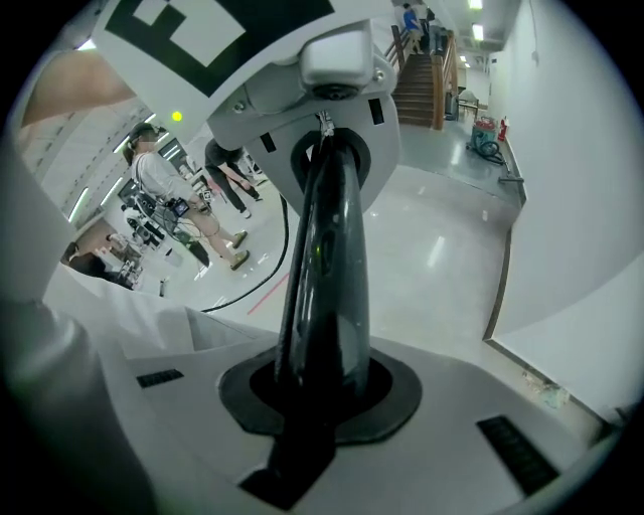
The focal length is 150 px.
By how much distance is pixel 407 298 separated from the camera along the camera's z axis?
91.0 cm

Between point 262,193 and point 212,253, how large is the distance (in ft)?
3.505

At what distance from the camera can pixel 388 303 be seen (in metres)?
0.928

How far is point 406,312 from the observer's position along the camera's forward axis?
864 mm

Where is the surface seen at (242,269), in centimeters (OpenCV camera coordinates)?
(-86.5, 13.4, 147.8)

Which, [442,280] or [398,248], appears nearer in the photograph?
[442,280]

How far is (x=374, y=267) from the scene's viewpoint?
1099 millimetres

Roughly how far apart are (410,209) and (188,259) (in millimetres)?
3137

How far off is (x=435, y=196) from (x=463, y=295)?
958 millimetres

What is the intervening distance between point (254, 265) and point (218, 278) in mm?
502

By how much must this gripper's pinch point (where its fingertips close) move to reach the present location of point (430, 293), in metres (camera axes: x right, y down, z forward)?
(0.697, 0.190, 0.770)

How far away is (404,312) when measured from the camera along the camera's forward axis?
0.867m

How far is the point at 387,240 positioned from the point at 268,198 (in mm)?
1485

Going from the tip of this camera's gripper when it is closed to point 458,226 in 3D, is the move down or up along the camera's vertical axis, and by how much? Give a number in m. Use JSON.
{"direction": "up", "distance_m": 0.305}

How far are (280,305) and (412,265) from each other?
40.75 inches

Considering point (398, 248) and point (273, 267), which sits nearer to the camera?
point (398, 248)

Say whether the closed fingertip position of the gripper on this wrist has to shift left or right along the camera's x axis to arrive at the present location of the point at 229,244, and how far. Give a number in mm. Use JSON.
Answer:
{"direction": "left", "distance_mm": 1223}

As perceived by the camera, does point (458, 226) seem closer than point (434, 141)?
Yes

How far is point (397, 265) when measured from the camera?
105.4 centimetres

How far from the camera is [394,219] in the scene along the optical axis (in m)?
1.289

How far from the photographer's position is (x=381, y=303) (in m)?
0.942

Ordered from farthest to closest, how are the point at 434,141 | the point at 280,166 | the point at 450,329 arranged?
the point at 434,141
the point at 450,329
the point at 280,166

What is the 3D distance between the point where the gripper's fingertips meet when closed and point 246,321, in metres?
1.289

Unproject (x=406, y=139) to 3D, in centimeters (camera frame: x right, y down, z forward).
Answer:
(115.0, -166.5, 171.1)

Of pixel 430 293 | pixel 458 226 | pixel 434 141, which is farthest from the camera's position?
pixel 434 141

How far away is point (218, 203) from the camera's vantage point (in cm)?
298.2

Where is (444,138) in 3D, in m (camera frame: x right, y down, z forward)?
(1.723, -1.708, 1.538)
